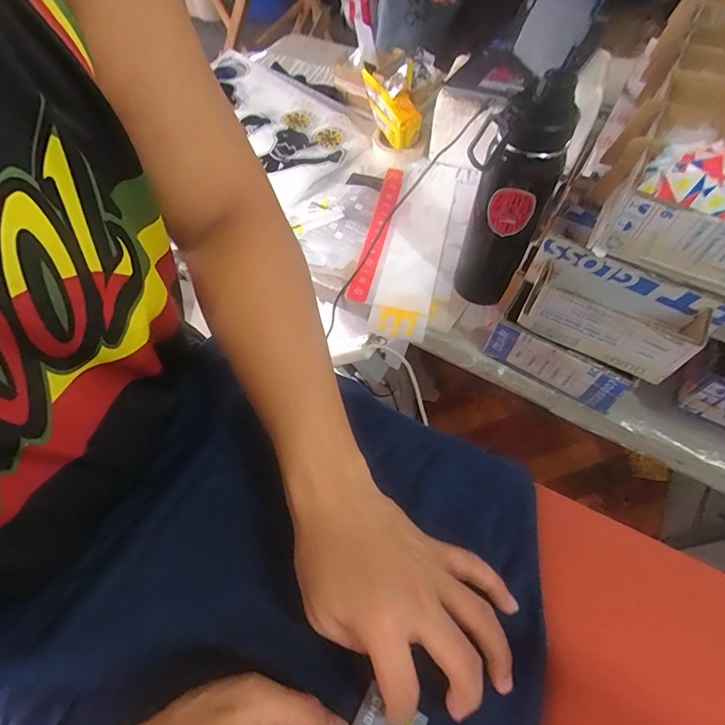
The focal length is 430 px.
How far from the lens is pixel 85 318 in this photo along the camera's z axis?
208 mm

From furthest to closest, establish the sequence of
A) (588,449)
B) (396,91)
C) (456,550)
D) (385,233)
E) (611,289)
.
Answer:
(588,449) > (396,91) > (385,233) > (611,289) > (456,550)

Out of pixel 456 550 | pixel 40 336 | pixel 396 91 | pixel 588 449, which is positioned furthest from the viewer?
pixel 588 449

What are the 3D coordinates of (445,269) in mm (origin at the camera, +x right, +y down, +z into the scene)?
(125, -140, 646)

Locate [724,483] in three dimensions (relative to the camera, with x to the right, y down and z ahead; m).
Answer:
(0.415, 0.139, 0.492)

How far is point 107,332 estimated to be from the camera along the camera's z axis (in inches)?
8.81

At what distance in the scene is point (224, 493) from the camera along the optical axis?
0.336 metres

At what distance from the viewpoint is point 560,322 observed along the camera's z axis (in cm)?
44.2

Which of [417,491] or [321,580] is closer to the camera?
[321,580]

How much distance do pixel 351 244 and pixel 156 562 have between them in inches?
19.54

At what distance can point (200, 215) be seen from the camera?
0.273m

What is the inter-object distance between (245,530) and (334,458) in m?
0.102

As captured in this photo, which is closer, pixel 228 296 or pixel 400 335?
pixel 228 296

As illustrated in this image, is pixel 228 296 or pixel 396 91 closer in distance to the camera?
pixel 228 296

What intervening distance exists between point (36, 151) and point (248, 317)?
14.5 centimetres

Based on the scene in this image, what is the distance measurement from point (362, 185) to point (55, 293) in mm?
620

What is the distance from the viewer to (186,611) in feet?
0.981

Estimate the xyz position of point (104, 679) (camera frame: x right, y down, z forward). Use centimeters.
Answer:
(-16.7, 20.6, 27.9)

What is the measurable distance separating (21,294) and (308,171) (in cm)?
62.4

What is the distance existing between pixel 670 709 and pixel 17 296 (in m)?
0.417

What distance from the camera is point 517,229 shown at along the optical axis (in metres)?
0.475

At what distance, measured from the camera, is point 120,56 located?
19.6 cm

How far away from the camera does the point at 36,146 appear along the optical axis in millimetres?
161
